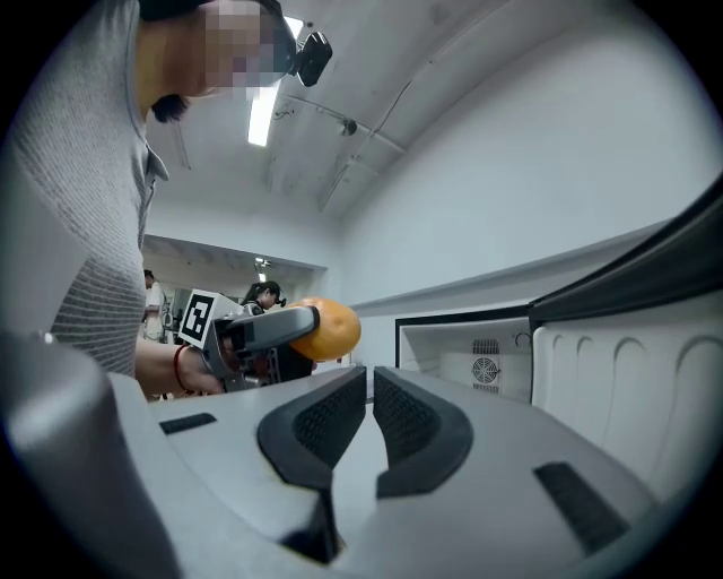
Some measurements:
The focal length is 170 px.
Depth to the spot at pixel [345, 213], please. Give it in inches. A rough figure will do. 113 in
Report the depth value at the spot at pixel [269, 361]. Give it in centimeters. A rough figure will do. 17 cm
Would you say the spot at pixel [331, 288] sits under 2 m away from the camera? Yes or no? no
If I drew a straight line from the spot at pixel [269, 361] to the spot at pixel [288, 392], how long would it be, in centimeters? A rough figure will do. 12 cm
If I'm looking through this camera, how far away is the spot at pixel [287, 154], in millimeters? 1763 mm
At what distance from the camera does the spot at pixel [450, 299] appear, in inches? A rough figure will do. 47 in
